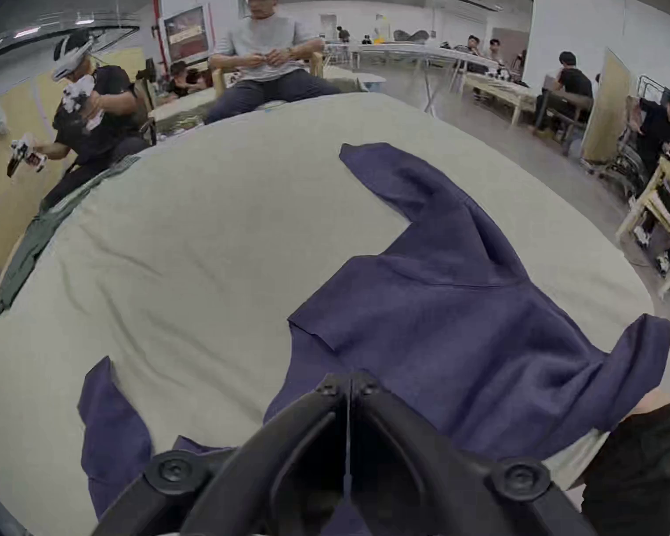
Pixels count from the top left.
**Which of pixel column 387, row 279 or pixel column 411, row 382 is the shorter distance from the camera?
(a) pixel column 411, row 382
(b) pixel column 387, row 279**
a

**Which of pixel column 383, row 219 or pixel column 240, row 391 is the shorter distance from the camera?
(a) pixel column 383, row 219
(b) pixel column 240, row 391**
b

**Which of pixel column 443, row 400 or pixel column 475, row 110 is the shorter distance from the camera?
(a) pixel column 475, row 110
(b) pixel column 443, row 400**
b

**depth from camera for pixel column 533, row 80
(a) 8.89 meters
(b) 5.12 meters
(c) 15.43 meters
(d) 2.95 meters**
d

